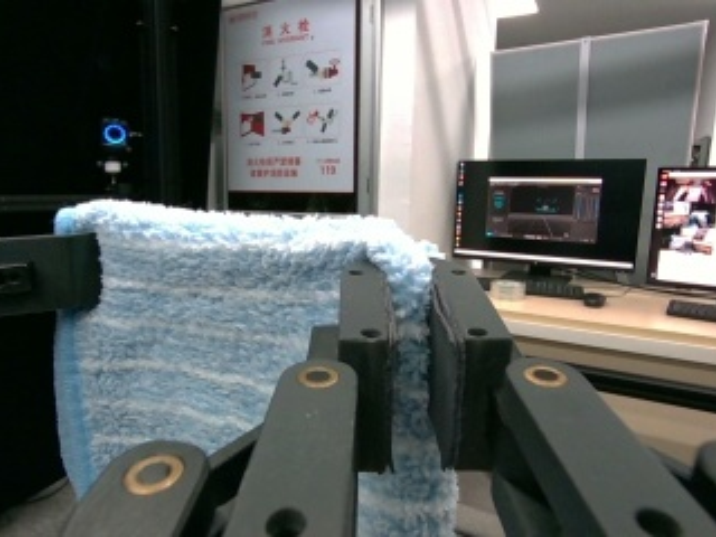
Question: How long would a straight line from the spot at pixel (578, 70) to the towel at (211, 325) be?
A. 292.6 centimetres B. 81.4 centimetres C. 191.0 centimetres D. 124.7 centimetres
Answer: C

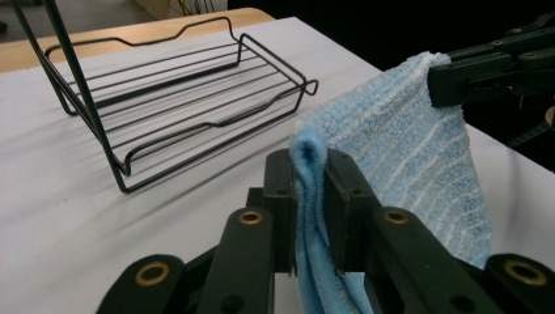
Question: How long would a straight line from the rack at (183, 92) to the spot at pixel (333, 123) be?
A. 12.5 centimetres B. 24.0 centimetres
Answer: B

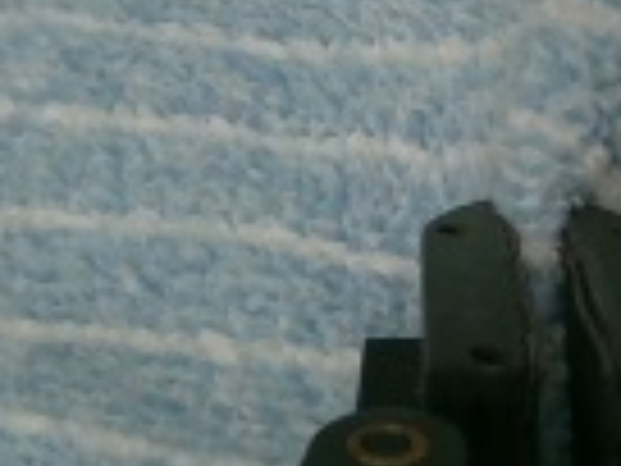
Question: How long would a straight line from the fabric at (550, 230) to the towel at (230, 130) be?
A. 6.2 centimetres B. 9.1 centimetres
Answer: A

